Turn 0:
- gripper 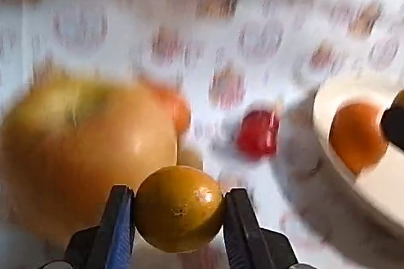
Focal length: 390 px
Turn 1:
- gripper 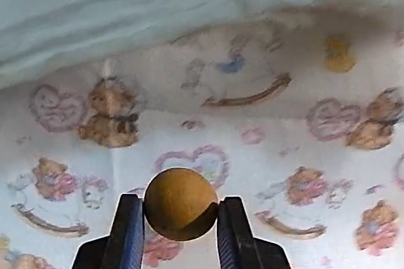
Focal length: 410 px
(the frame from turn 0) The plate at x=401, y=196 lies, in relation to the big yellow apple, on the right side of it in the image.
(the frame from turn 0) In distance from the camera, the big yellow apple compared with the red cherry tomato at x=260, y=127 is closer.
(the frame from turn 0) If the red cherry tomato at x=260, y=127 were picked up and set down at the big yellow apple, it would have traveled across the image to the left.
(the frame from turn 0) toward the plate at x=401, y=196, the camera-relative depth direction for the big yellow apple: farther
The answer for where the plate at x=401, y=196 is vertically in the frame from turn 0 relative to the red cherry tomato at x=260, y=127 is down.
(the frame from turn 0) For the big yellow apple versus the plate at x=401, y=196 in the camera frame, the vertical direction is up.
